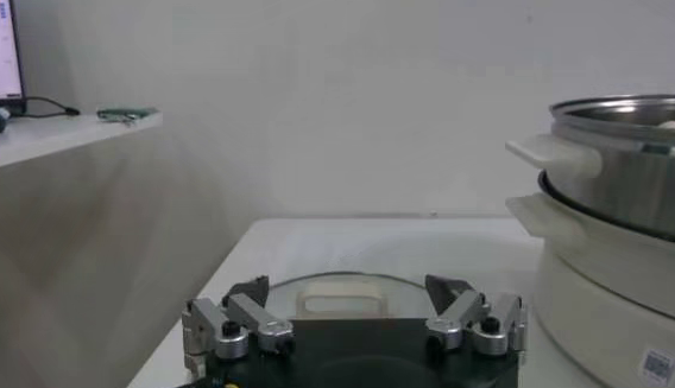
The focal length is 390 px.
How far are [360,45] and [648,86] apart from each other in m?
0.45

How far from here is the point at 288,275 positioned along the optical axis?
52.3 cm

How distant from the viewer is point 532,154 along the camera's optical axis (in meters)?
0.32

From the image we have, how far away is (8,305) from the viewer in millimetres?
848

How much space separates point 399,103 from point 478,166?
172mm

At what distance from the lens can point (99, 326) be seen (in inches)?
33.15

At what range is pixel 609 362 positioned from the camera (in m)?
0.32

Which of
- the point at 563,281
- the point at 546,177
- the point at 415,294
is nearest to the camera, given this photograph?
the point at 563,281

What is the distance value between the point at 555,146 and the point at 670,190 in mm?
87

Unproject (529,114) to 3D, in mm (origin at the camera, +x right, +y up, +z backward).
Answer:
(311, 129, -638)

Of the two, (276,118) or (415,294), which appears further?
(276,118)

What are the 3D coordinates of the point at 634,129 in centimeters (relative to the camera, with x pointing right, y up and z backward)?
(20.4, 4.4, -27.0)

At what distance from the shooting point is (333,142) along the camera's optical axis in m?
0.68

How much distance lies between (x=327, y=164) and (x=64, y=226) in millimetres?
557

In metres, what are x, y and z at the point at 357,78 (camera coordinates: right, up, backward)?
(0.032, 0.191, -0.647)

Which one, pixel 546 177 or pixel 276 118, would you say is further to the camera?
pixel 276 118

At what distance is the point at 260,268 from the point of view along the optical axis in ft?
1.78

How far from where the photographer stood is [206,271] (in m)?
0.78

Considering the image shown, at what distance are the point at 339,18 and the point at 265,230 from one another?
0.37 meters

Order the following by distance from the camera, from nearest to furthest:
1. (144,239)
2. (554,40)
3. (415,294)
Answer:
1. (415,294)
2. (554,40)
3. (144,239)

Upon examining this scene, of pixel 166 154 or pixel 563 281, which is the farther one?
pixel 166 154

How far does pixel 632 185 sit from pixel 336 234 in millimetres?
427

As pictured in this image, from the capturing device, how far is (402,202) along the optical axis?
0.70 m
